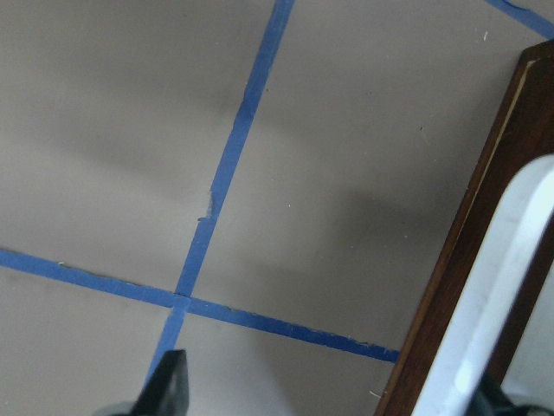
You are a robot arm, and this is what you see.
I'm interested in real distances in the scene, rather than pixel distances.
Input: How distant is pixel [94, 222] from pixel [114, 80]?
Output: 7.8 cm
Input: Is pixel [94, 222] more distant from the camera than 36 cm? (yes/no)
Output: no
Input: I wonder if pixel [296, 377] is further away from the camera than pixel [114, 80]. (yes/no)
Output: yes
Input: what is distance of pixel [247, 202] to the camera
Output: 24.1 cm
